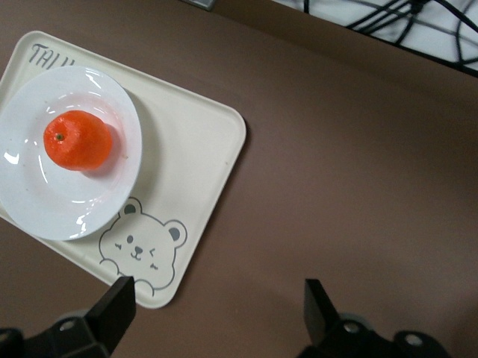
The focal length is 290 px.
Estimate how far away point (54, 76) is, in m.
0.389
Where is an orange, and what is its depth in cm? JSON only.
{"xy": [77, 137], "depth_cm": 32.9}
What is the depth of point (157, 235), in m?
0.364
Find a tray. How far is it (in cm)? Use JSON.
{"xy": [193, 133], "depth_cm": 36.7}
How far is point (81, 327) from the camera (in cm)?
10.7
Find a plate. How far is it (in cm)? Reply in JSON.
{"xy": [55, 203], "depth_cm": 38.7}
